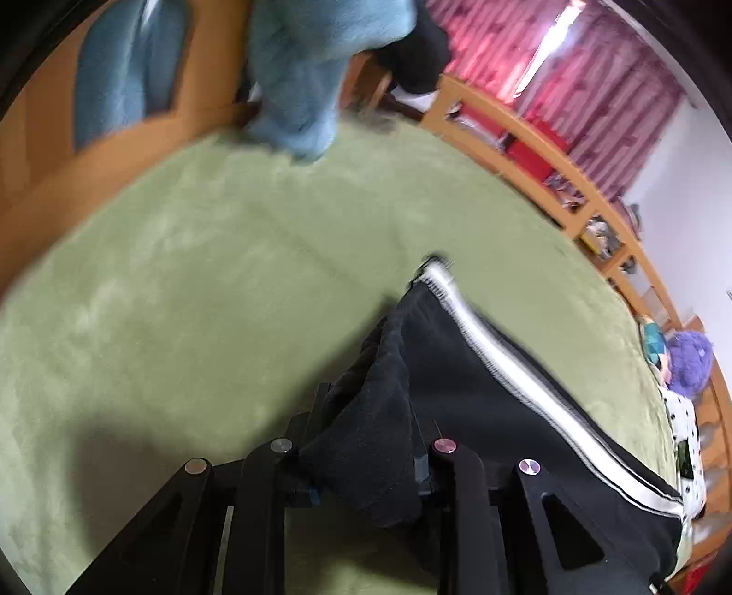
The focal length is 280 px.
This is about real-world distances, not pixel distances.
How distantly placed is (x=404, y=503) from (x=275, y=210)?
271 mm

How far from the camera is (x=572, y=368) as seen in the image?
0.335 metres

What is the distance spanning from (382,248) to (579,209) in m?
0.966

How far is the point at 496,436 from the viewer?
178 millimetres

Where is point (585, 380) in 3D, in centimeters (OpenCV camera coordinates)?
(34.8, 12.2, 33.5)

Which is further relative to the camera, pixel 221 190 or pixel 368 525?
pixel 221 190

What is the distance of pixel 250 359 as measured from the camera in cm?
16.0

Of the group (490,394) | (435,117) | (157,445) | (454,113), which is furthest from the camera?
(454,113)

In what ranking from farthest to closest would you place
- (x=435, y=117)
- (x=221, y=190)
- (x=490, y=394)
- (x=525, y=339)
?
(x=435, y=117) → (x=525, y=339) → (x=221, y=190) → (x=490, y=394)

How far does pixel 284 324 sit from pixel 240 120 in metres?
0.342

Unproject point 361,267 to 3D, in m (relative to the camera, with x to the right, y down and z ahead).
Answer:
(-0.004, -0.028, 0.266)

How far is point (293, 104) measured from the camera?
308mm

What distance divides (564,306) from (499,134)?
5.797 ft

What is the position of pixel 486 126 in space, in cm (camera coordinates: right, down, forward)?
(84.9, -122.8, 161.1)

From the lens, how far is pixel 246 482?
57mm

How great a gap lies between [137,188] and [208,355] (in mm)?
205

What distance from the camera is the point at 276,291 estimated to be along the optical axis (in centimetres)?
20.5

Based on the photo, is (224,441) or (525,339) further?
(525,339)

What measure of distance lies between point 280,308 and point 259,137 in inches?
11.00

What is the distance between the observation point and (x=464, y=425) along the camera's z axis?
6.95 inches

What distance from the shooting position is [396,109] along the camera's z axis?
1397 millimetres

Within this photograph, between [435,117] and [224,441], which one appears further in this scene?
[435,117]

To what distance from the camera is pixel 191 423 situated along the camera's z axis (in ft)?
0.390
